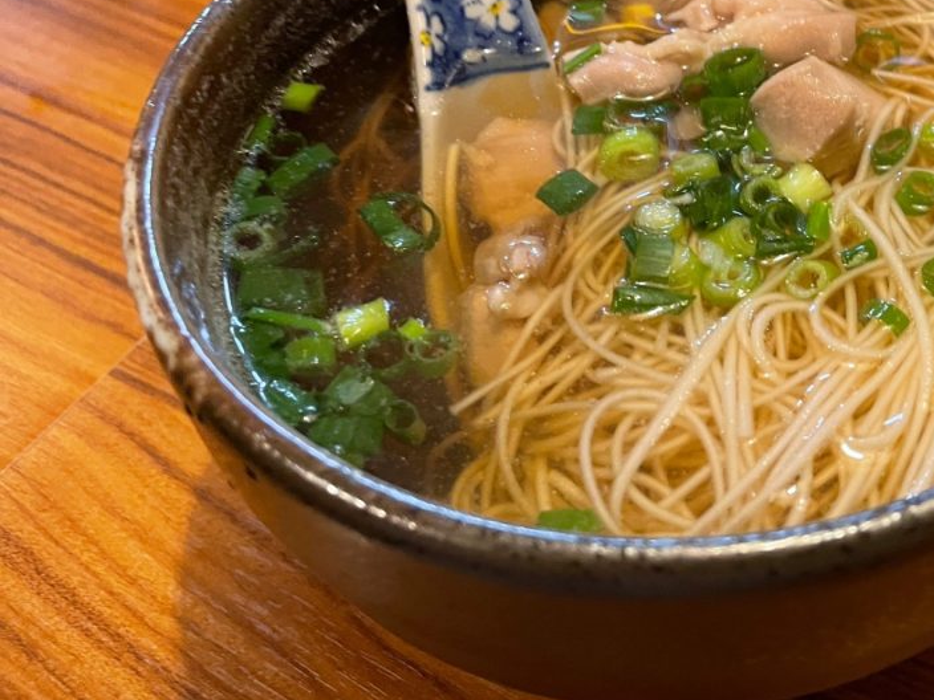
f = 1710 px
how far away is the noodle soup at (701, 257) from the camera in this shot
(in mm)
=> Estimated at 305 mm.
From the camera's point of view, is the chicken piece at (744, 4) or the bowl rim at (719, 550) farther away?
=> I'd go with the chicken piece.
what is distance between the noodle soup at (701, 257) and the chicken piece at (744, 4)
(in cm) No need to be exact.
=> 6 cm
